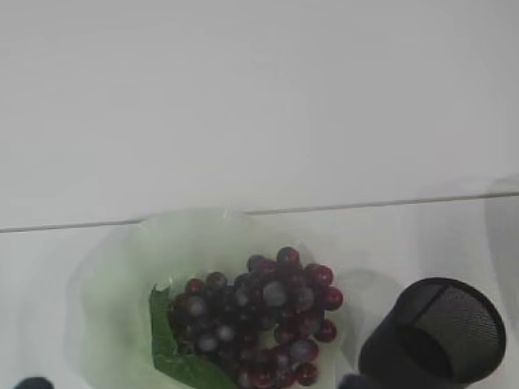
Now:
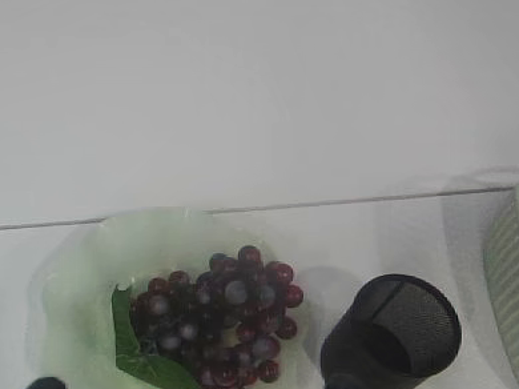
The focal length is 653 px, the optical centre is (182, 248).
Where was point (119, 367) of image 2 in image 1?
[156, 367]
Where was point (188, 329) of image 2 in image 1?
[225, 331]
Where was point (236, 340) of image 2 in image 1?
[274, 342]
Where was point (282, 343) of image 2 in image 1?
[321, 345]
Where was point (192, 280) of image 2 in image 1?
[230, 281]
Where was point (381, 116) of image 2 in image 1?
[422, 117]
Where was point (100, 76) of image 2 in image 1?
[138, 78]
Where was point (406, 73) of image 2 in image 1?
[448, 74]
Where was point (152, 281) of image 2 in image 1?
[189, 282]
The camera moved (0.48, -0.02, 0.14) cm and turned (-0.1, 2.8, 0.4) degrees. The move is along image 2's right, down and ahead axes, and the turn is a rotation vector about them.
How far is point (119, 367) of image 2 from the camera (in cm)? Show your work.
In image 1: (156, 367)
Lens distortion: small
Without the rotation = (156, 367) rotated by (0.1, -2.8, -0.4) degrees = (125, 366)
Parallax in x = 125 − 119 = 6 px, too small to triangulate
Depth ≈ 54.7 cm
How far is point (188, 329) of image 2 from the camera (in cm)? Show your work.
In image 1: (225, 331)
Lens distortion: small
Without the rotation = (225, 331) rotated by (0.1, -2.8, -0.4) degrees = (194, 329)
Parallax in x = 194 − 188 = 6 px, too small to triangulate
Depth ≈ 54.5 cm
